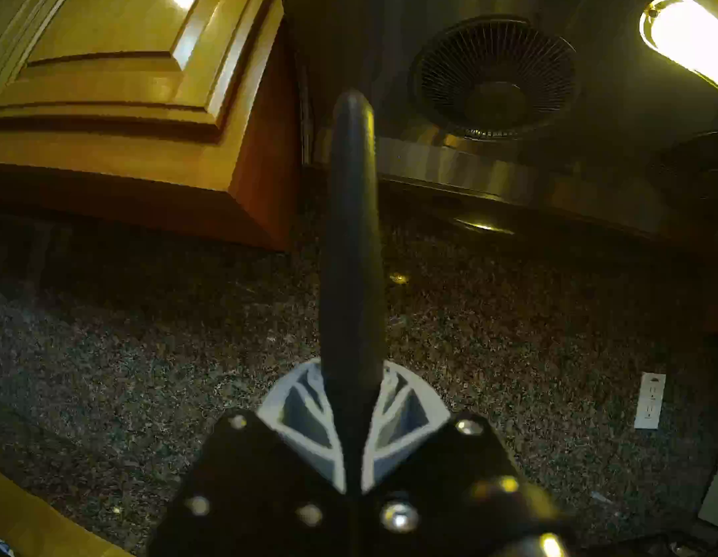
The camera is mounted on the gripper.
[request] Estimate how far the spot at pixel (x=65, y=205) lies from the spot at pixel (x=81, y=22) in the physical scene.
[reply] 339 millimetres
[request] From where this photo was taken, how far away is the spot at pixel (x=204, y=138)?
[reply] 303 millimetres
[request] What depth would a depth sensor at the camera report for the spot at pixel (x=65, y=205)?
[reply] 509 millimetres
